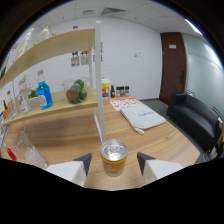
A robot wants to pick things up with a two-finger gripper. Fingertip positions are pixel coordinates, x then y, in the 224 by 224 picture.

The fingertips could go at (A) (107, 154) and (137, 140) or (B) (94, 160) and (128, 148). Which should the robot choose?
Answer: B

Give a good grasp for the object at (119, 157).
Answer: [[97, 156], [131, 156]]

